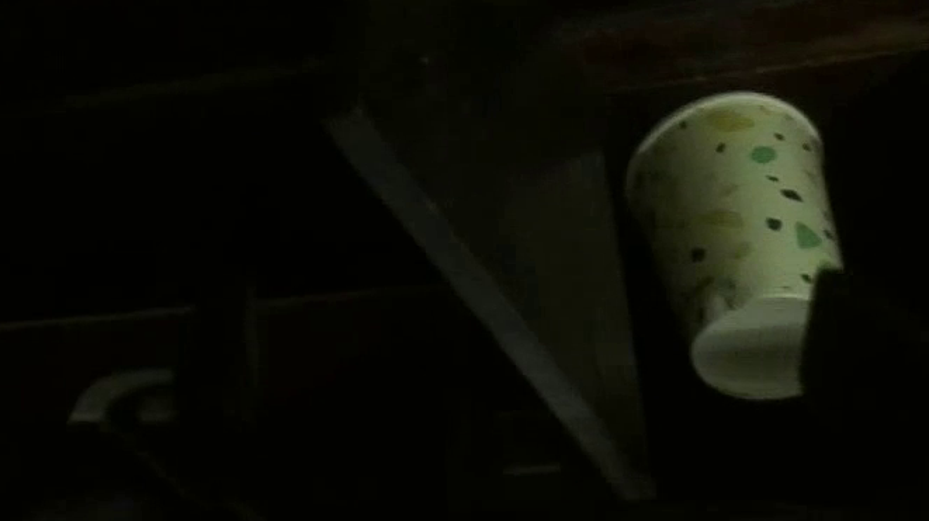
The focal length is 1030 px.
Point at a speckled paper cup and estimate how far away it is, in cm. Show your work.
Location: (725, 197)
Opposite edges: (711, 97), (761, 398)
Size in pixels = √((761 - 711)² + (398 - 97)²) = 305 px
True size ≈ 12.8 cm
Depth = focal length · true size / size in pixels = 1030 · 12.8 / 305 = 43.2 cm
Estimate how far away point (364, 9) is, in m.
0.234
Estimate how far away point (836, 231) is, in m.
0.439
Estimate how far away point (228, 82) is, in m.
0.473
